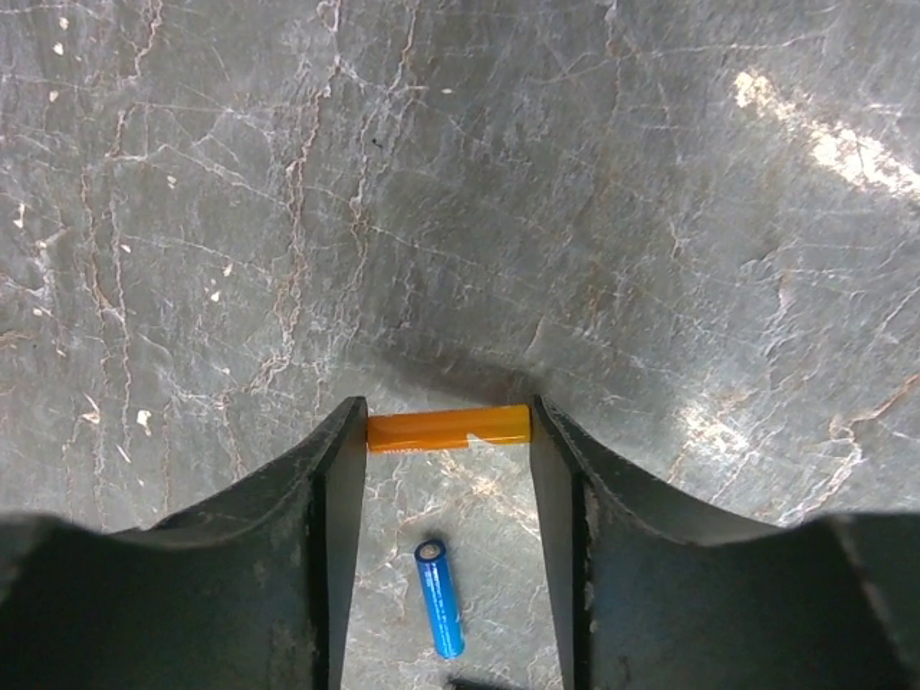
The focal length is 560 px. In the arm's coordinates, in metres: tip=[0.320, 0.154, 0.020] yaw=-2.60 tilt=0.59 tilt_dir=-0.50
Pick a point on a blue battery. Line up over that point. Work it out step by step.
Blue battery: pixel (442, 607)
Spot straight below the gripper: (448, 414)
Gap right in the picture ≈ -0.004 m
Gap up in the picture ≈ -0.073 m
Picture right, in the arm's axes = (cos(yaw), sin(yaw)) = (cos(-2.60), sin(-2.60)) = (-0.857, -0.516)
Picture up, in the arm's axes = (-sin(yaw), cos(yaw)) = (0.516, -0.857)
Move = gap right × picture right + gap up × picture up = -0.004 × (-0.857, -0.516) + (-0.073) × (0.516, -0.857) = (-0.034, 0.065) m
New position = tip + move = (0.320, 0.154) + (-0.034, 0.065) = (0.286, 0.219) m
Length of the move = √((-0.034)² + 0.065²) = 0.073 m
Lined up before the move (within 0.02 m)? 0.073 ≥ 0.02, so no
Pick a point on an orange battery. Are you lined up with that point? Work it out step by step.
Orange battery: pixel (496, 424)
Spot straight below the gripper: (448, 414)
Gap right in the picture ≈ 0.014 m
Gap up in the picture ≈ 0.000 m
Picture right, in the arm's axes = (cos(yaw), sin(yaw)) = (cos(-2.60), sin(-2.60)) = (-0.857, -0.516)
Picture up, in the arm's axes = (-sin(yaw), cos(yaw)) = (0.516, -0.857)
Move = gap right × picture right + gap up × picture up = 0.014 × (-0.857, -0.516) + 0.000 × (0.516, -0.857) = (-0.012, -0.007) m
New position = tip + move = (0.320, 0.154) + (-0.012, -0.007) = (0.308, 0.147) m
Length of the move = √((-0.012)² + (-0.007)²) = 0.014 m
Lined up (within 0.02 m)? 0.014 < 0.02, so yes
